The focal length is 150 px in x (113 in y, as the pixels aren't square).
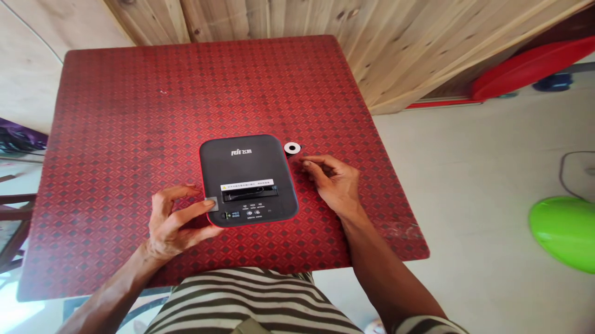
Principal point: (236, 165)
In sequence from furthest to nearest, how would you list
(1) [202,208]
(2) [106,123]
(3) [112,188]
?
1. (2) [106,123]
2. (3) [112,188]
3. (1) [202,208]

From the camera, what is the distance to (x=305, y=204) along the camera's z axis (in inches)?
11.51

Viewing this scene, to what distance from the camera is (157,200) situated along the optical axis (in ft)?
0.65

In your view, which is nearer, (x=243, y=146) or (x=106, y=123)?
(x=243, y=146)

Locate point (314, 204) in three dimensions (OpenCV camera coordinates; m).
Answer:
(0.154, 0.101, 0.294)

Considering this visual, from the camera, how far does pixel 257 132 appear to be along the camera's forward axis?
0.33 metres

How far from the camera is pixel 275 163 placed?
0.680 feet

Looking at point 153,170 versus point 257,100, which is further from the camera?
point 257,100

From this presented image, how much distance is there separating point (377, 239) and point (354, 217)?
0.05 metres

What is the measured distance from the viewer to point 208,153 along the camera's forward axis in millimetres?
209

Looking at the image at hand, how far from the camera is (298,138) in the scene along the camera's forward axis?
32.8cm

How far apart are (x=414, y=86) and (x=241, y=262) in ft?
4.77

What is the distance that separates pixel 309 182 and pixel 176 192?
249 mm

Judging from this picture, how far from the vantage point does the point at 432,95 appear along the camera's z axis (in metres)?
1.28

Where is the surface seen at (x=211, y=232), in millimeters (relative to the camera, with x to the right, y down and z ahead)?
(-35, 125, 210)

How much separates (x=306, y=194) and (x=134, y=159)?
36.5cm

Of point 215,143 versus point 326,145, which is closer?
point 215,143

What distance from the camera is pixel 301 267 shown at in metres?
0.26

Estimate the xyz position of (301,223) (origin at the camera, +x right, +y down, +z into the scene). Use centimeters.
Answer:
(12.3, 14.5, 28.3)

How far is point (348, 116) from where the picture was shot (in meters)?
0.34

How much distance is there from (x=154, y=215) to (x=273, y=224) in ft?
0.67

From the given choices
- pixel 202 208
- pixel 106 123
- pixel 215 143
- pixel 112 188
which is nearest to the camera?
pixel 202 208

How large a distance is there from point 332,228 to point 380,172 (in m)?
0.18
